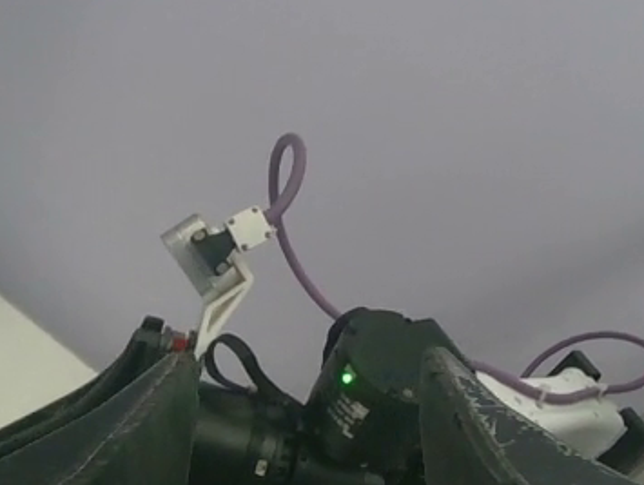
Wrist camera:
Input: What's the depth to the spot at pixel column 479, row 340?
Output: 76.4 cm
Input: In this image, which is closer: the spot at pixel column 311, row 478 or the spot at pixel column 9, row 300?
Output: The spot at pixel column 311, row 478
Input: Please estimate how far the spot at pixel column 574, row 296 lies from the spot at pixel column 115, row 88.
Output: 53.6 cm
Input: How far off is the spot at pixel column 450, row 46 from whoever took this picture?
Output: 68.9 cm
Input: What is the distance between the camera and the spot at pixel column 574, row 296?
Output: 73.5 cm
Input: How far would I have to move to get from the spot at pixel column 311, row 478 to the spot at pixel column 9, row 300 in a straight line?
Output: 61.5 cm
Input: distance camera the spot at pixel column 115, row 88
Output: 76.2 cm
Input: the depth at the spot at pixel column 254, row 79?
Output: 73.4 cm
